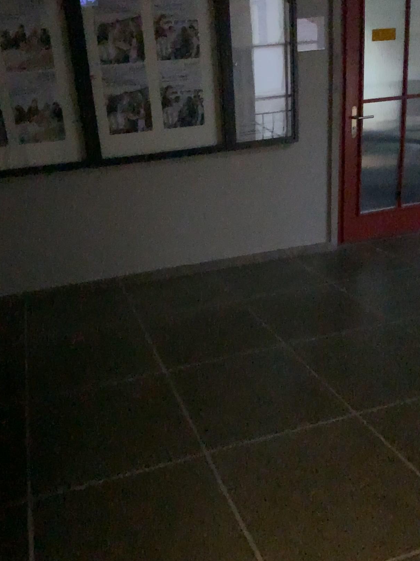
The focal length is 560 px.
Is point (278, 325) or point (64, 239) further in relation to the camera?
point (64, 239)

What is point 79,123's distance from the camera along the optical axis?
142 inches

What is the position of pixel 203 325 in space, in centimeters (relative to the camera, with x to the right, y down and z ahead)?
(-4, 27, 333)

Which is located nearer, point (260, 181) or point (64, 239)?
point (64, 239)

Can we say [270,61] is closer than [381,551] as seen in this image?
No

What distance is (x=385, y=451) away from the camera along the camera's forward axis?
2.15 m

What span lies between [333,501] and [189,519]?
0.50 metres

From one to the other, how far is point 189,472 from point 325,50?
10.4 feet

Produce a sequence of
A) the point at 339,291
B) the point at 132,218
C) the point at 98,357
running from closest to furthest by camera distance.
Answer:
1. the point at 98,357
2. the point at 339,291
3. the point at 132,218

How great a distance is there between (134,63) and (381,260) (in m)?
2.25

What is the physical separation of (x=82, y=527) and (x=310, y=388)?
120 cm

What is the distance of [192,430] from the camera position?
2.35 meters

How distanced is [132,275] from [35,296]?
2.30 ft

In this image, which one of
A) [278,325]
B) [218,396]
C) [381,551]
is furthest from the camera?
[278,325]

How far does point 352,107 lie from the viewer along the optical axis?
4196 millimetres

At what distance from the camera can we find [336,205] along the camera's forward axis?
14.5ft

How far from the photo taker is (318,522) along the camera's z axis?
183 centimetres

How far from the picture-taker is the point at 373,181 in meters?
4.73

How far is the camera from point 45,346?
321 centimetres

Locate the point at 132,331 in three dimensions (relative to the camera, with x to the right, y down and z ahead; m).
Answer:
(-0.47, 0.30, 3.32)

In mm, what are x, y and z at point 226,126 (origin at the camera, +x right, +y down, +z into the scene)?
(117, -1100, 3962)

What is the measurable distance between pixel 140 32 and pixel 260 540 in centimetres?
308

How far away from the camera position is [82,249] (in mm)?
3908
